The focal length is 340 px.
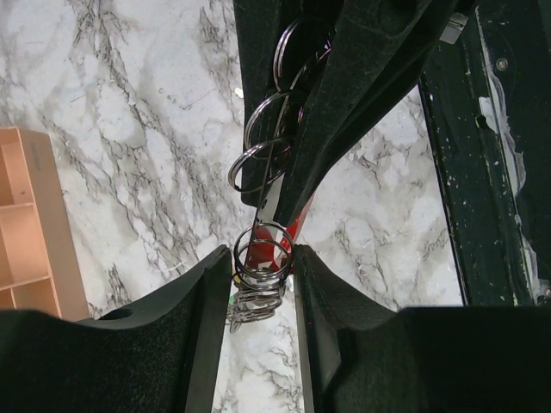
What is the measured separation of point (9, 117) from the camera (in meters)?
0.394

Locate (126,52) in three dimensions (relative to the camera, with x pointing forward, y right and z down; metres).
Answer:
(0.377, -0.172, -0.179)

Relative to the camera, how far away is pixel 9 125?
1.293 feet

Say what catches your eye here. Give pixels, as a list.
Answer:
- red keyring (290,233)

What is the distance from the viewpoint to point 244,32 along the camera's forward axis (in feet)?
0.293

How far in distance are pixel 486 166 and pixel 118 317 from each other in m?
0.382

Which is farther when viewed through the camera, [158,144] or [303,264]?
[158,144]

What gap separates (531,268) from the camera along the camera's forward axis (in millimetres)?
348

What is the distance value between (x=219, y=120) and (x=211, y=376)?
0.316 meters

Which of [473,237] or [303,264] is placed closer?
[303,264]

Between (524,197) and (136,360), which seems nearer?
(136,360)

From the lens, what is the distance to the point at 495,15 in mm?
339

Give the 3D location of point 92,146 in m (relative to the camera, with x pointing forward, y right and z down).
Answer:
(0.386, -0.215, -0.074)

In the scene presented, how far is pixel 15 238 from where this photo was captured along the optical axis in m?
0.375

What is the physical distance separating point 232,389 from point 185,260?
15.8 centimetres

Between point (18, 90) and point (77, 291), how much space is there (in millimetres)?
244

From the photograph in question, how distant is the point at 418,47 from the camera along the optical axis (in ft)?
0.347

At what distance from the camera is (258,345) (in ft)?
1.246
